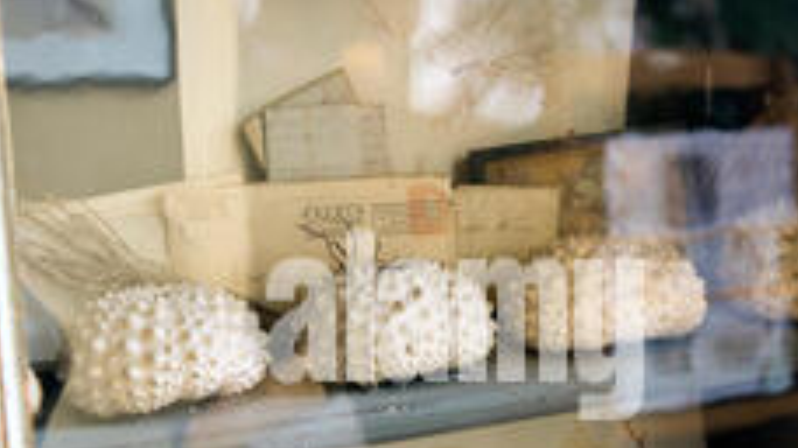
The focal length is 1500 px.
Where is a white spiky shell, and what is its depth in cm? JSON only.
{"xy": [162, 348], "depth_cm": 60.8}
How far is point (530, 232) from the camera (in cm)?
70.9
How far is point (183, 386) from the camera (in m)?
0.615
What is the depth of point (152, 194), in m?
0.662
